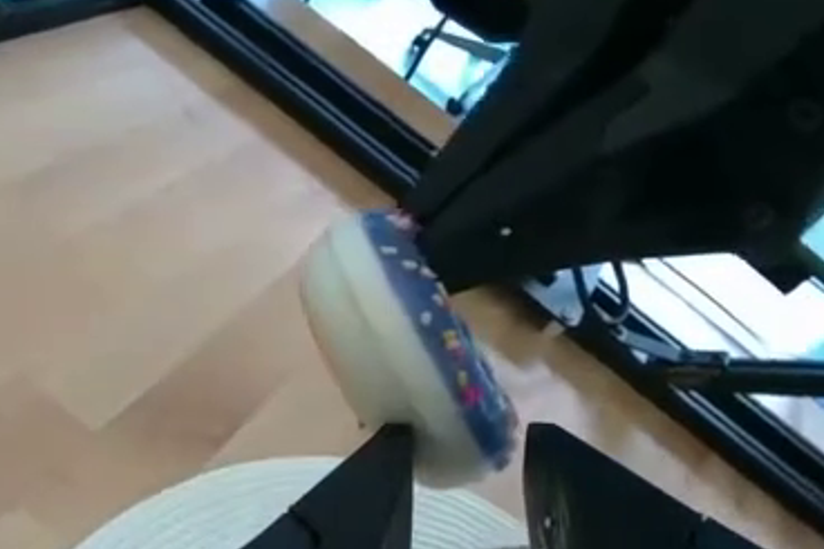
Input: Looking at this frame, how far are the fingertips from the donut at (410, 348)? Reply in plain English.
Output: Straight-line range from the fingertips to the donut at (410, 348): 0.018 meters.
